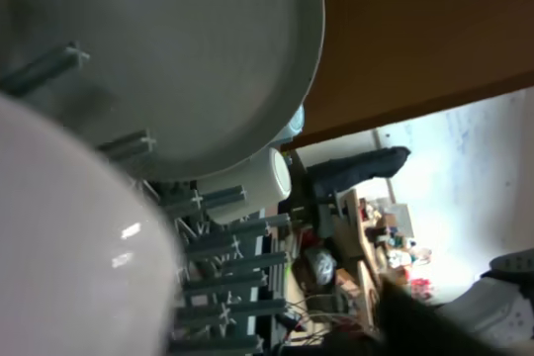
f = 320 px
Across and up/down, how far is the white plate at pixel (197, 73) from where the TCP is pointing? (Unit: mm) Left: 36mm and up: 43mm
how far till the fingertips are even with the white plate at pixel (197, 73)
(Unit: mm) 141mm
